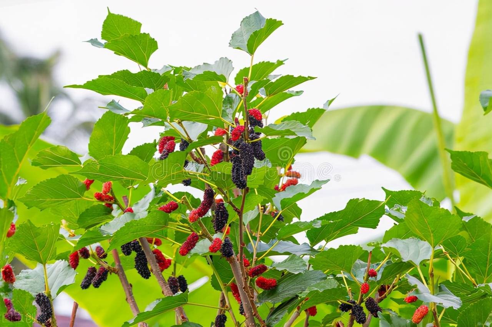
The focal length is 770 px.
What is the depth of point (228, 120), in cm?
69.6
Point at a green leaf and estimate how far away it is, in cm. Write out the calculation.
Pixel: (388, 141)
Edge pixels: (318, 120), (437, 157)
Apparent span = √((437 - 318)² + (157 - 120)²) = 125 px
Real span ≈ 37.7 cm
Distance from the camera = focal length · real span / apparent span = 770 · 37.7 / 125 = 232.2 cm
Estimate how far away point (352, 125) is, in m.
2.42
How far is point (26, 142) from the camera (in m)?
0.67
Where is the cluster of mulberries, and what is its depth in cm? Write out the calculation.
Pixel: (44, 309)
Edge pixels: (41, 293), (47, 325)
Apparent span = √((47 - 41)² + (325 - 293)²) = 33 px
Real span ≈ 3.2 cm
Distance from the camera = focal length · real span / apparent span = 770 · 3.2 / 33 = 74.7 cm
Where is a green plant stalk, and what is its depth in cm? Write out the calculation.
Pixel: (439, 130)
Edge pixels: (420, 33), (454, 212)
Apparent span = √((454 - 420)² + (212 - 33)²) = 182 px
Real span ≈ 37.6 cm
Distance from the camera = focal length · real span / apparent span = 770 · 37.6 / 182 = 159.1 cm
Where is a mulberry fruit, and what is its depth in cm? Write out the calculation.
Pixel: (238, 173)
Edge pixels: (235, 156), (241, 189)
Apparent span = √((241 - 235)² + (189 - 156)²) = 34 px
Real span ≈ 2.9 cm
Distance from the camera = focal length · real span / apparent span = 770 · 2.9 / 34 = 65.7 cm
